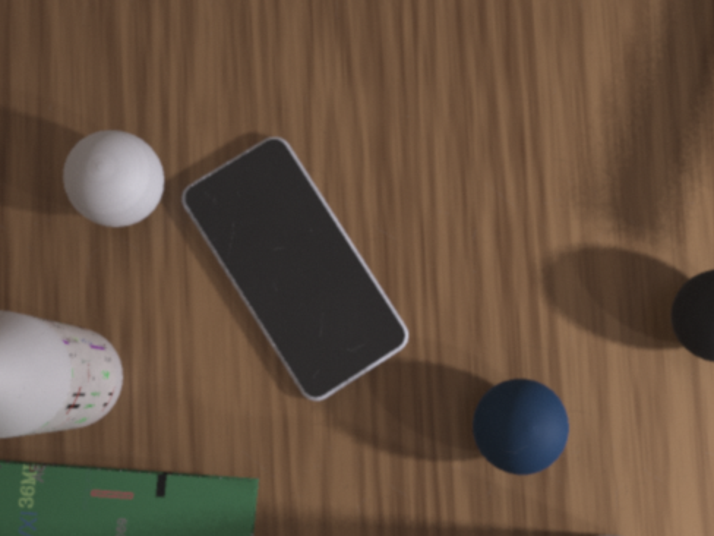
- How much extra depth does the point at (x=215, y=148) have over the bottle at (x=18, y=375) (millimetres)?
- About 153 mm
- how far away is the ball at (x=113, y=177) from the camera in this shot
Measure in millimetres.
- About 499 mm
- How far off is the point at (x=158, y=363) from whoever took this picture (millimetres)?
- About 540 mm
- Could you check if the point at (x=403, y=62) is closer to the camera than 1000 mm? Yes or no?
- Yes
- Quick one: depth of the point at (x=117, y=355) (millimetres)?
- About 540 mm
